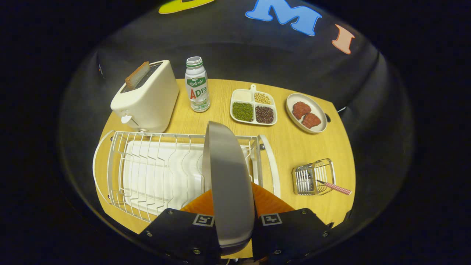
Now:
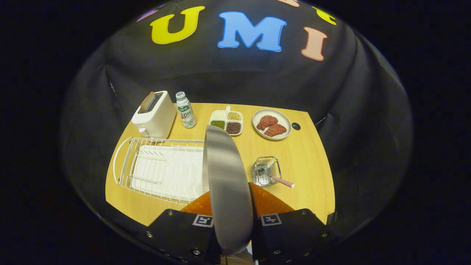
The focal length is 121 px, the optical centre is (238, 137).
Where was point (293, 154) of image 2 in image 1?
[328, 151]
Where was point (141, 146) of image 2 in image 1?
[128, 142]
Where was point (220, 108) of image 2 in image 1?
[242, 86]
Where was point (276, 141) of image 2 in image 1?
[313, 135]
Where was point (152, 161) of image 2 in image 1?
[147, 166]
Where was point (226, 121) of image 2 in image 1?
[253, 105]
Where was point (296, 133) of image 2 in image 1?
[328, 125]
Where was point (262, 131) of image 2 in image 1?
[299, 121]
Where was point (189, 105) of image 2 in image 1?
[205, 77]
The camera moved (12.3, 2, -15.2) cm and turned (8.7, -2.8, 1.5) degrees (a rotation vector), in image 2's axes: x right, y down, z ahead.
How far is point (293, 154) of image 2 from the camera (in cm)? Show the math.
Same point in image 1: (328, 151)
Lens distortion: too large to triangulate
Estimated depth ≈ 48.4 cm
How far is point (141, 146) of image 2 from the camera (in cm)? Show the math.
Same point in image 1: (128, 142)
Lens distortion: too large to triangulate
Estimated depth ≈ 41.1 cm
